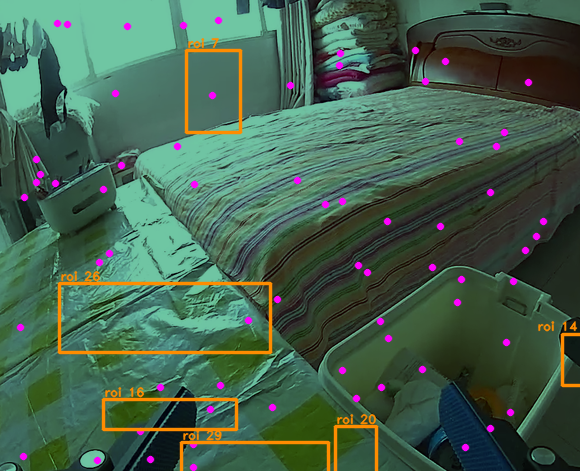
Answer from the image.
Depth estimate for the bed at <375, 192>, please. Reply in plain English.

From where the picture was taken, the bed at <375, 192> is about 56.5 cm away.

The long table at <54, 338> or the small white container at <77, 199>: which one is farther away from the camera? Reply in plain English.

From the camera's viewpoint, the farther of the long table at <54, 338> and the small white container at <77, 199> is the small white container.

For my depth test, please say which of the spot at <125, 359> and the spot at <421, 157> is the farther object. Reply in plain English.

In this photo, of the spot at <125, 359> and the spot at <421, 157>, the more distant one is the spot at <421, 157>.

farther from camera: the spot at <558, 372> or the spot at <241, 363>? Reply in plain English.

Between the spot at <241, 363> and the spot at <558, 372>, the one that lies farther from the camera is the spot at <241, 363>.

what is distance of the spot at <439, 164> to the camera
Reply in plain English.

From the viewpoint of this photo, the spot at <439, 164> is 67.1 cm away.

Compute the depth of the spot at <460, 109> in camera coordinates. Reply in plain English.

Measured from the camera, the spot at <460, 109> is 135.3 cm away.

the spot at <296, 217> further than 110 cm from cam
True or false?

False

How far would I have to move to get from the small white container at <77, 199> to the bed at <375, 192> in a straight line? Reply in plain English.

The estimated distance from the bed at <375, 192> to the small white container at <77, 199> is 67.4 cm.

